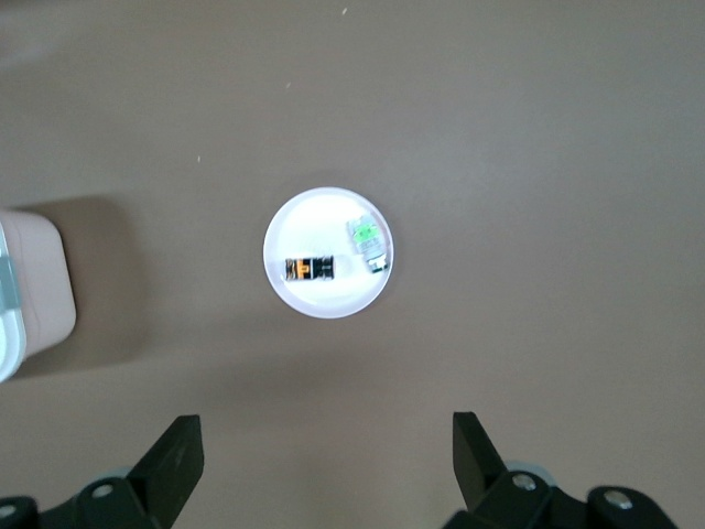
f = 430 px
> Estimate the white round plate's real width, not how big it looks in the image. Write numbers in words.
Seven inches.
